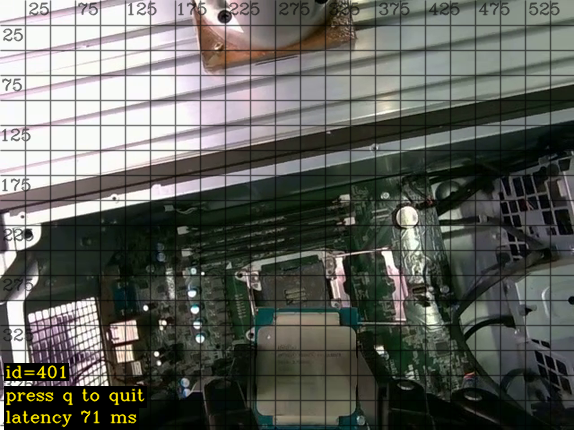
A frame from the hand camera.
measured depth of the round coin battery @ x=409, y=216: 32.6 centimeters
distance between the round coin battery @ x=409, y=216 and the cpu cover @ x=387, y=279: 6.2 centimeters
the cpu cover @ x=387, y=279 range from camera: 32.6 centimeters
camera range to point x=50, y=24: 36.6 centimeters
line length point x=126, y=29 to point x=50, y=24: 7.8 centimeters
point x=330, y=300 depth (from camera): 32.3 centimeters
